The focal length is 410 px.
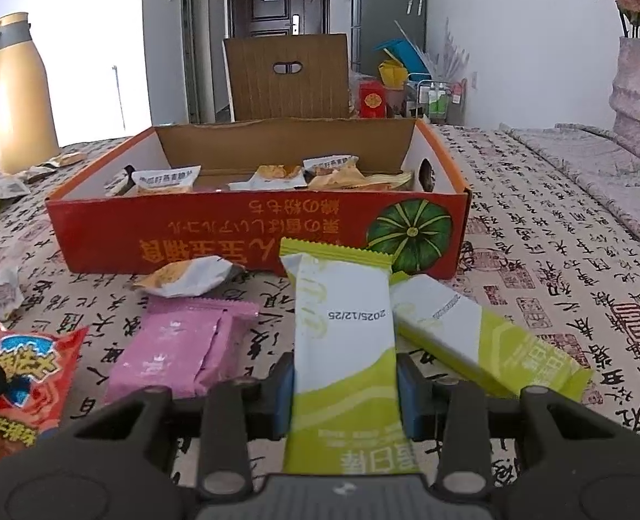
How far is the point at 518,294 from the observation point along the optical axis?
0.896 feet

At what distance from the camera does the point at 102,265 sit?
304 mm

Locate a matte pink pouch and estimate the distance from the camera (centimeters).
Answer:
(180,354), 20.3 centimeters

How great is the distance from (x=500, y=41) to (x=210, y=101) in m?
3.042

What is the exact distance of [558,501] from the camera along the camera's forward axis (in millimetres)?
44

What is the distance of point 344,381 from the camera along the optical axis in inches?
5.01

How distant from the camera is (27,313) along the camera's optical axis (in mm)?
265

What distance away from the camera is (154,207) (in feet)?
0.883

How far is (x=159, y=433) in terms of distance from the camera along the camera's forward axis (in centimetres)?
7.3

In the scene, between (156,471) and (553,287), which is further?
(553,287)

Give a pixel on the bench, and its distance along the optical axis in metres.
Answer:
[592,310], 0.250 metres

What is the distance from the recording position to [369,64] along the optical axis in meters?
2.813

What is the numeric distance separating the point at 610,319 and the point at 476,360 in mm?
136

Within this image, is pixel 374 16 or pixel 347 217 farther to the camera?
pixel 374 16

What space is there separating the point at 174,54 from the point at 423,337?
11.230 ft

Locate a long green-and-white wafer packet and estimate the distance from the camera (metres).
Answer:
(342, 354), 0.136 metres

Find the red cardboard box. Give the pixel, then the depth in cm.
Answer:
(257, 227), 27.4 cm

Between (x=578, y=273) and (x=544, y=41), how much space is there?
3.812 ft

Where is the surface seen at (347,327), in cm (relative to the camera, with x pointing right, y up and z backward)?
(1.0, -2.4, -14.6)

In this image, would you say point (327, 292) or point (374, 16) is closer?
point (327, 292)

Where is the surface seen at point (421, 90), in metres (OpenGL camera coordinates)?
(0.502, 0.860, -1.904)
